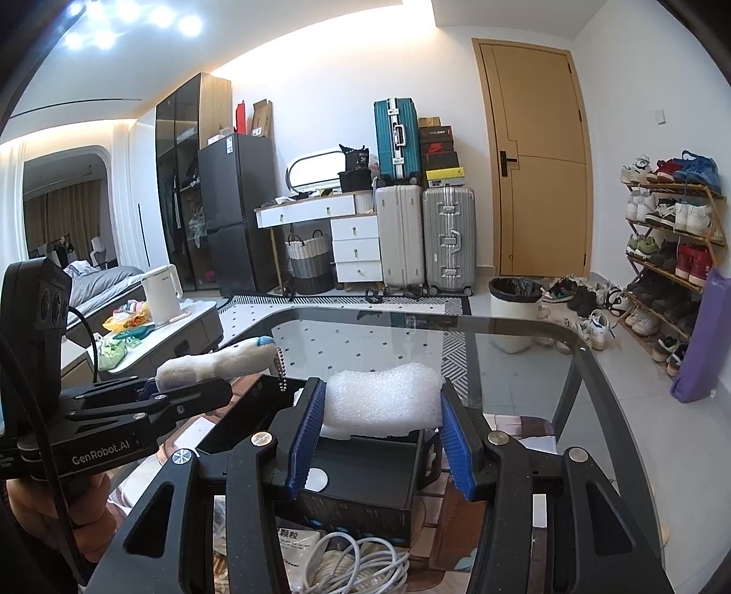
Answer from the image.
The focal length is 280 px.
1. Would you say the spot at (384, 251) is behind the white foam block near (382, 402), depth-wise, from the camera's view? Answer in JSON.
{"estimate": true}
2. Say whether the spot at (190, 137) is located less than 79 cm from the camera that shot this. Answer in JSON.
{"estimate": false}
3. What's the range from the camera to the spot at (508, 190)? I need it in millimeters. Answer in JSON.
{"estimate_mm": 1915}
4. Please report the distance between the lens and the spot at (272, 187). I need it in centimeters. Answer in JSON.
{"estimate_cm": 222.0}
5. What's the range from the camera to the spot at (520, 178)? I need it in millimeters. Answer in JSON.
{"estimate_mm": 1849}
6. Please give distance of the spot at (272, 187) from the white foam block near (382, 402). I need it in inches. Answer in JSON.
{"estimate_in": 103.2}
